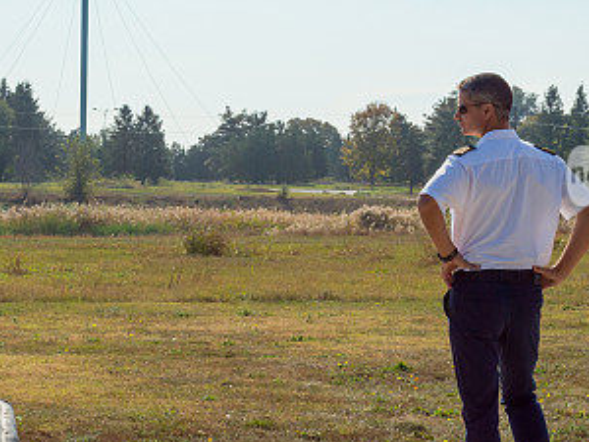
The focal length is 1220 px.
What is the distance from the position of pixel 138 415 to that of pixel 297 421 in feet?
4.04

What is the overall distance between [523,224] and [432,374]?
6.96 meters

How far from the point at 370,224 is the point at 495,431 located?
40726 mm

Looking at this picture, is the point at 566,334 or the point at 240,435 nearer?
the point at 240,435

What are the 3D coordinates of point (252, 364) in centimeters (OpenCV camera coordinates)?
(-45, 150, 1288)

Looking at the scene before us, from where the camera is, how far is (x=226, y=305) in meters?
20.1

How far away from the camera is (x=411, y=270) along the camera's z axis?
28.4 meters

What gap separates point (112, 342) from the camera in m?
14.7

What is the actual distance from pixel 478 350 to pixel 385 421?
13.8 feet

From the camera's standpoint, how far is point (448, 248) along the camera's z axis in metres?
5.34

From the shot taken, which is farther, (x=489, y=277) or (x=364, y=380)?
(x=364, y=380)

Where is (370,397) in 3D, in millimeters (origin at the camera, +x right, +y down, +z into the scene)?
(644, 1519, 10675)

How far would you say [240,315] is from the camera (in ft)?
60.2

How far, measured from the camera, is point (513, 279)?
5.36 meters

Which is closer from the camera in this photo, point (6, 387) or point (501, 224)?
point (501, 224)

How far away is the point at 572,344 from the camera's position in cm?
1469

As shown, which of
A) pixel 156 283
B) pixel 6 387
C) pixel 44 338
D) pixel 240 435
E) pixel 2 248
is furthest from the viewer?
pixel 2 248

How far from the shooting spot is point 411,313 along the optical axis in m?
18.8

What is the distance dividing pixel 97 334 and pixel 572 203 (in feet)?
35.4

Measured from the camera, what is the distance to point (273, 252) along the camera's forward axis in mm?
34842

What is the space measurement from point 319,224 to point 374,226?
7.74 ft

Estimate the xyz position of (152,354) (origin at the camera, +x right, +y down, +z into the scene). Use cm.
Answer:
(-159, 149, 1363)

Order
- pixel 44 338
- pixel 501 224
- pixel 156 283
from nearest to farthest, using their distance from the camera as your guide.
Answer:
pixel 501 224, pixel 44 338, pixel 156 283
